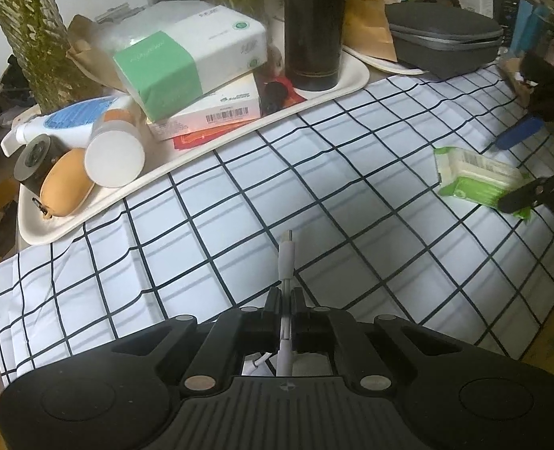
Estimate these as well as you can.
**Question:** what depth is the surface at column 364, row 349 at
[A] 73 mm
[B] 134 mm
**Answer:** A

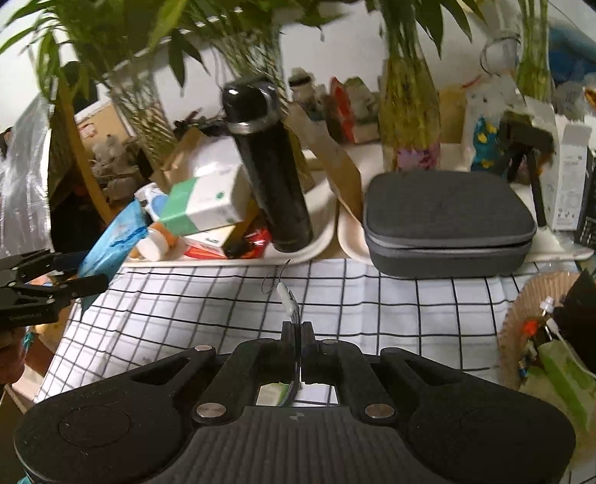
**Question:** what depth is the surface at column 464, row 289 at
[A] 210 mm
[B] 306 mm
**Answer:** B

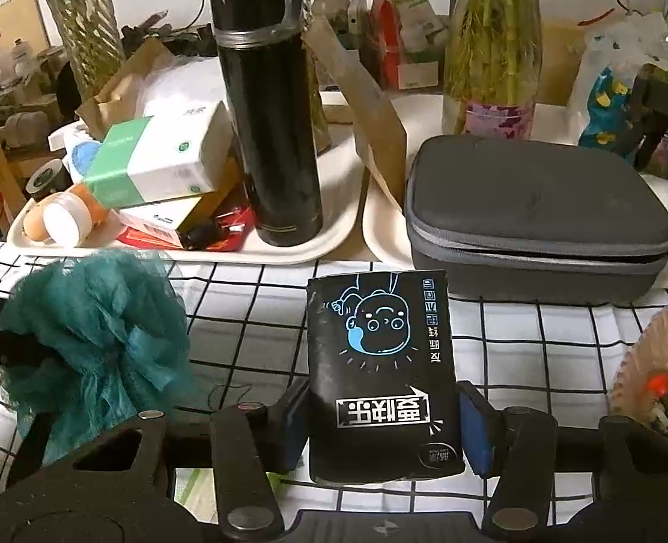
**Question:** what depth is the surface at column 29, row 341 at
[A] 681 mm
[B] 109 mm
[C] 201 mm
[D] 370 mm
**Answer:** C

